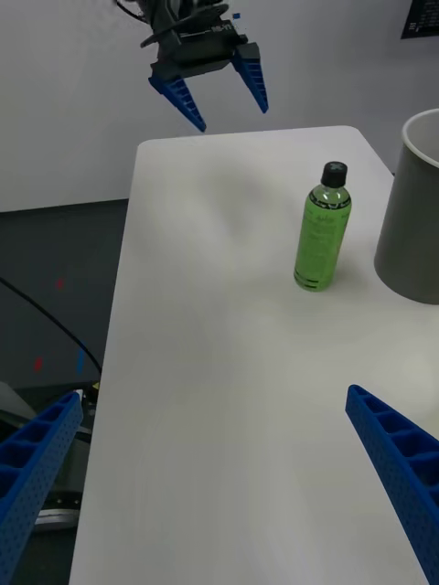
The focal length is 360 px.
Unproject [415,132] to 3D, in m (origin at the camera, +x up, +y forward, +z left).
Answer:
(0.234, 0.508, -0.286)

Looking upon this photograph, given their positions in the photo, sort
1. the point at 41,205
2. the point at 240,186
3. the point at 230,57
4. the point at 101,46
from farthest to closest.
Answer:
the point at 41,205, the point at 101,46, the point at 240,186, the point at 230,57

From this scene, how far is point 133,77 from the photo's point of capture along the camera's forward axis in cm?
150.4

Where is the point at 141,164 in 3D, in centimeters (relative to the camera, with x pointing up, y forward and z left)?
(29.7, 81.5, 16.9)

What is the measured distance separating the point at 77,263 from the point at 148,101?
0.805 metres

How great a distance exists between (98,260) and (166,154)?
990mm

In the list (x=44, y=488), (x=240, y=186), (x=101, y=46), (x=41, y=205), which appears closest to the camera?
(x=44, y=488)

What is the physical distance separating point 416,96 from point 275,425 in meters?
2.032

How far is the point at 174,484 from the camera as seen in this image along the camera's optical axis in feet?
1.241

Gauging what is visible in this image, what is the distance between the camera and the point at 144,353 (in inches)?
19.06

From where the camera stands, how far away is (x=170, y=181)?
766 mm

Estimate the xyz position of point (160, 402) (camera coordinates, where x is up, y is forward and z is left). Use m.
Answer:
(-0.131, 0.439, 0.067)

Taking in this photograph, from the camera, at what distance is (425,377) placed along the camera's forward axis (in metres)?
0.471

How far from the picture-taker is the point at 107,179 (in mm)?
1856

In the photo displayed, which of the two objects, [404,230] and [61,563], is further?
[61,563]

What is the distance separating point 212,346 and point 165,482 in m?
0.179

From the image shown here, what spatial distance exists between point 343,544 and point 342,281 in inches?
14.31

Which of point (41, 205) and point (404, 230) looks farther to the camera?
point (41, 205)

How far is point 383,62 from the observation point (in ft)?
5.416

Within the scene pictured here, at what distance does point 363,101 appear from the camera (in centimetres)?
176.4

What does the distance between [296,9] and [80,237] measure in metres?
1.371

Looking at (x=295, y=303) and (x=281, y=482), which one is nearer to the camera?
(x=281, y=482)

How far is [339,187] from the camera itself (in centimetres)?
44.9
